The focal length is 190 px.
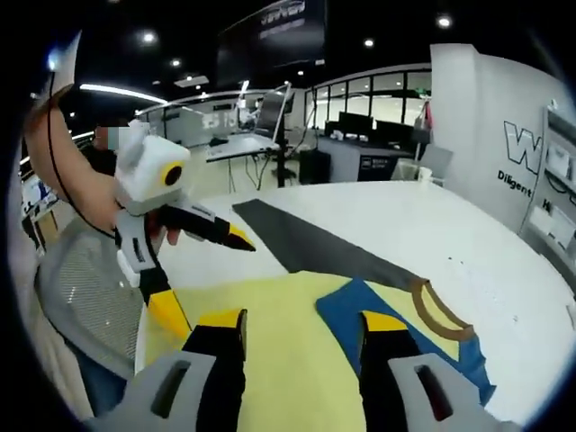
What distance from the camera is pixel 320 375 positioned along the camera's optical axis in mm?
158

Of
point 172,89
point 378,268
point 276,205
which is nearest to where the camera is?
point 378,268

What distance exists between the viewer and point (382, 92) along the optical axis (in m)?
3.100

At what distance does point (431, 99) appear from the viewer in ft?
5.396

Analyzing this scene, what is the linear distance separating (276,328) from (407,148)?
2802 mm

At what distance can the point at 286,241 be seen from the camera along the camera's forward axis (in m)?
0.372

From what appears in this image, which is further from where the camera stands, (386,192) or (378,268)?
(386,192)

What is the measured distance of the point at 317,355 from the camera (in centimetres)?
18.0

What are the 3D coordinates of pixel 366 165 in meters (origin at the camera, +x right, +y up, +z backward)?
(0.807, 0.715, -2.079)

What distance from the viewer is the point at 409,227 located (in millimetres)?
432

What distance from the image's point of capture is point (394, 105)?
2.974 m

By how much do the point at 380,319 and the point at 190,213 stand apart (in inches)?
8.56

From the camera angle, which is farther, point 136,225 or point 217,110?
point 217,110

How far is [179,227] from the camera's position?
7.84 inches

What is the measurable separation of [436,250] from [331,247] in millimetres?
247

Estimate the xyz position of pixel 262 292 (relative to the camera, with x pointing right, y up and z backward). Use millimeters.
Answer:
(-52, -97, -262)

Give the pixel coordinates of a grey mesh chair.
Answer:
(81,288)

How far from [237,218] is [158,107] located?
684.1cm
